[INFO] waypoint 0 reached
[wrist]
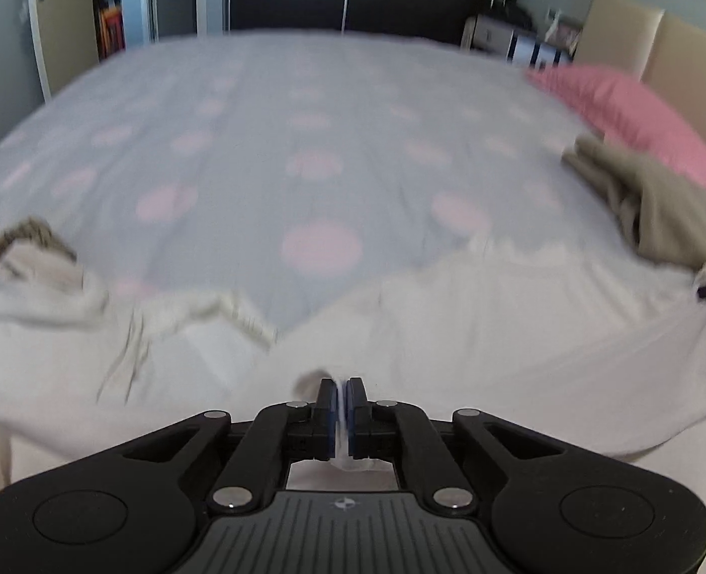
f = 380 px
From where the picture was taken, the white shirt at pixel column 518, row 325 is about 302 mm away.
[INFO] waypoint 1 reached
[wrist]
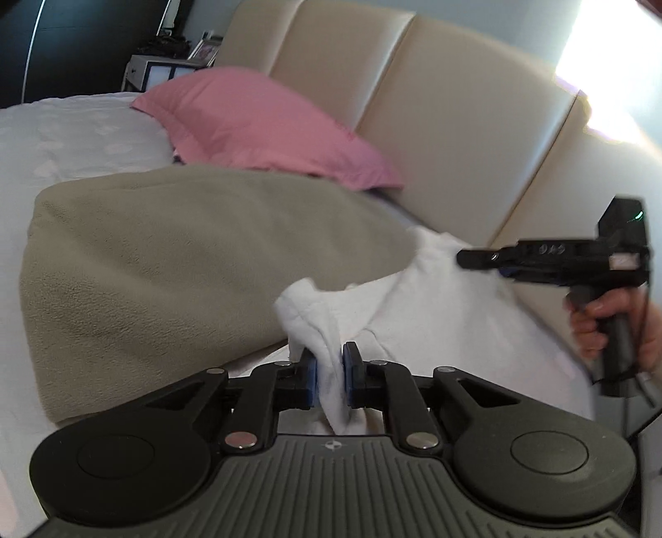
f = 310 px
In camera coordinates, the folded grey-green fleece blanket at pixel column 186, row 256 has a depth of 240 mm.
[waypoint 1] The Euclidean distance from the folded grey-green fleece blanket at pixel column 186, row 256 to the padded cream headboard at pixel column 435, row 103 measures 695 mm.
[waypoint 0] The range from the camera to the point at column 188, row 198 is 374 mm.
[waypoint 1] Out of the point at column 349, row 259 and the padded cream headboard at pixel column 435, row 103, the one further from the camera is the padded cream headboard at pixel column 435, row 103.
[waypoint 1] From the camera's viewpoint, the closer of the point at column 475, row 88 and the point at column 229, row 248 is the point at column 229, row 248.
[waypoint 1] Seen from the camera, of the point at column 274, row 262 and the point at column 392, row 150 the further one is the point at column 392, row 150.
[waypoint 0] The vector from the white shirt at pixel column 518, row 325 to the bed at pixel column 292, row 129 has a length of 414 mm.
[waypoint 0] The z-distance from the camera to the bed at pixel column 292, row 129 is 516 mm.
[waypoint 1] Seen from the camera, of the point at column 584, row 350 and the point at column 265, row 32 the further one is the point at column 265, row 32.
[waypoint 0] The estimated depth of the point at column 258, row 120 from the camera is 529 mm.
